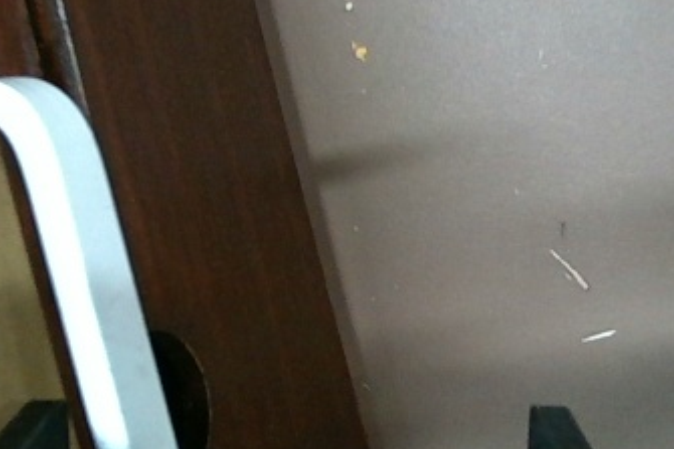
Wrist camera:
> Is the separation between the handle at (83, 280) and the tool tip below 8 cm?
Yes
